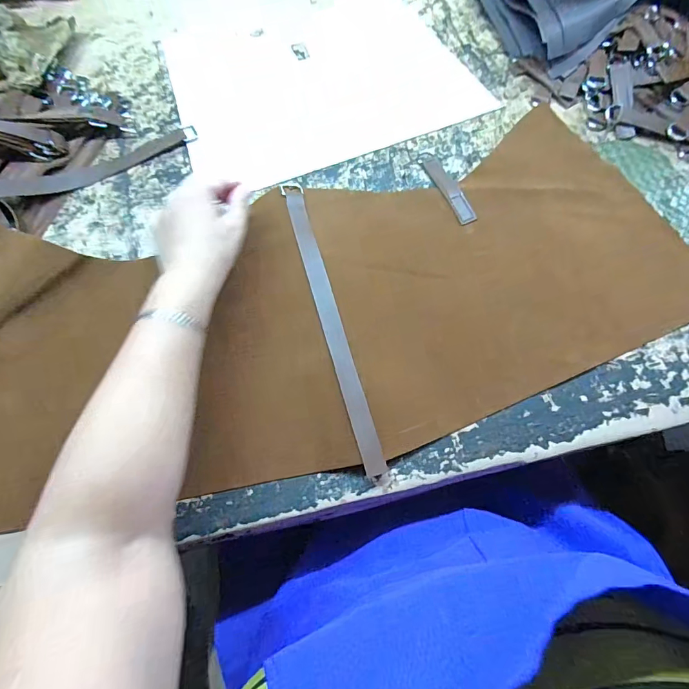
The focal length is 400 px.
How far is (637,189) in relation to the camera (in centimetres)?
47.2

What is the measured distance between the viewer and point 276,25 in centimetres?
57.4

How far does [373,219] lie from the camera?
1.484 ft

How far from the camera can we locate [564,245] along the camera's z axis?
44.6 centimetres

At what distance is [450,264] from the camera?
429 millimetres

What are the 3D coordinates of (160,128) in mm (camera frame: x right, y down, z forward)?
(-227, -268, 500)

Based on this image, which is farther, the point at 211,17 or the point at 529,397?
the point at 211,17

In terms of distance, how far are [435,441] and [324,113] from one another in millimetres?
430

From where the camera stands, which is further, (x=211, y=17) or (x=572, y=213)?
(x=211, y=17)

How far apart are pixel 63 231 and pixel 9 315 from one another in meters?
0.112

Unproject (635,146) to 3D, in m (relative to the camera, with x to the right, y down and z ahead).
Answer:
(0.361, -0.246, 0.500)

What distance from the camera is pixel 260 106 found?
51.6 centimetres

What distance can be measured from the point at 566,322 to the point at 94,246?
509 millimetres

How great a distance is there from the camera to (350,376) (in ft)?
1.240

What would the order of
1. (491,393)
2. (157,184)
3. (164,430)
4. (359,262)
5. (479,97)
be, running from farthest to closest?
(479,97)
(157,184)
(359,262)
(491,393)
(164,430)

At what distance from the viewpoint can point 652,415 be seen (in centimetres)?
38.6

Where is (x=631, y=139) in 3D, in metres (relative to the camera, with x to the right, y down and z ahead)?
(0.359, -0.256, 0.503)

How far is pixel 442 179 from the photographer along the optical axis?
47.0 cm

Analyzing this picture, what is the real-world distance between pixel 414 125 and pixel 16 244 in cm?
46.8

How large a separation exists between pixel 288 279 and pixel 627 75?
50.4 centimetres

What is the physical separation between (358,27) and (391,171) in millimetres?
269

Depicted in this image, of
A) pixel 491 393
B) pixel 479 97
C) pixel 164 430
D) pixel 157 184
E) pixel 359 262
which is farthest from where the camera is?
pixel 479 97

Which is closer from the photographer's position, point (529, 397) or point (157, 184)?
point (529, 397)
